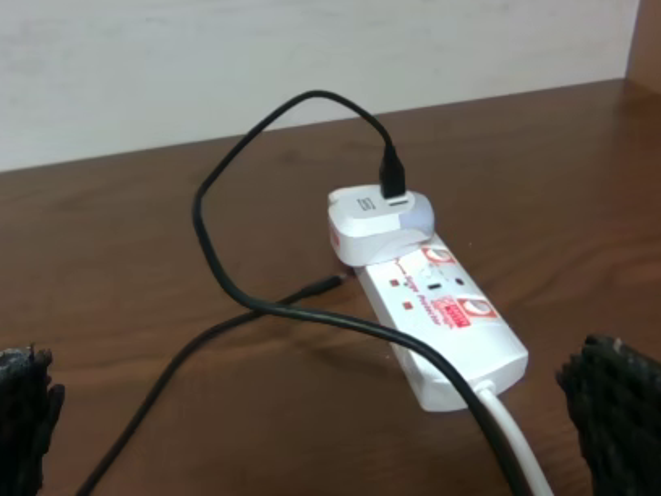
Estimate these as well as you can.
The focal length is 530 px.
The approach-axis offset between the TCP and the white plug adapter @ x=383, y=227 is 229mm.
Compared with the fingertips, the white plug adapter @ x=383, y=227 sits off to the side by 54mm to the right.
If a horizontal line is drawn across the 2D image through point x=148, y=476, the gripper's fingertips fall above it.
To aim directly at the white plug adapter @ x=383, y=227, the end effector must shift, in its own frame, down.
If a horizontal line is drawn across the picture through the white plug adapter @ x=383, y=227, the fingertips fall below it.
